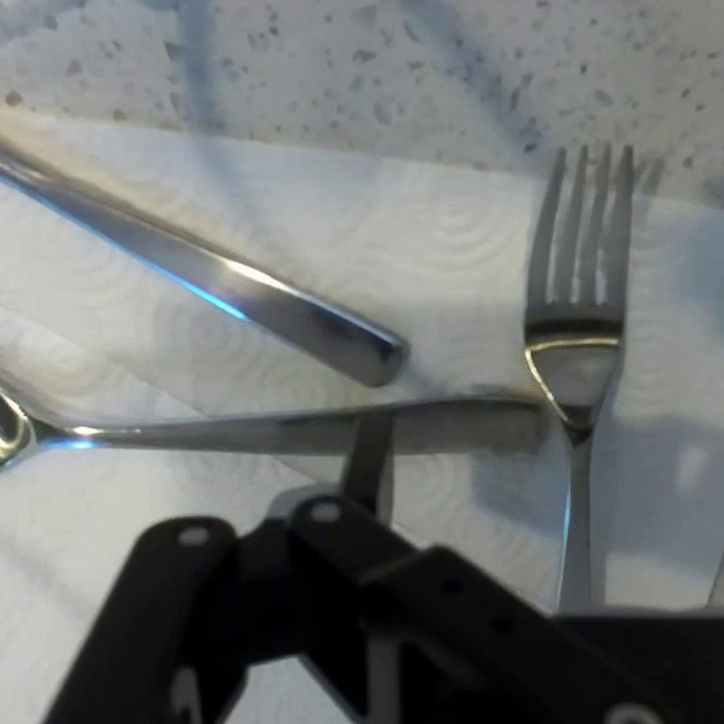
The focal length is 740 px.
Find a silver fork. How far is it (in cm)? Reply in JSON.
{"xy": [575, 300], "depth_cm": 18.7}
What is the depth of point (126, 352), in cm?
19.2
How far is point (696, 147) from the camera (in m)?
0.178
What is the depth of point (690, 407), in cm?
19.8
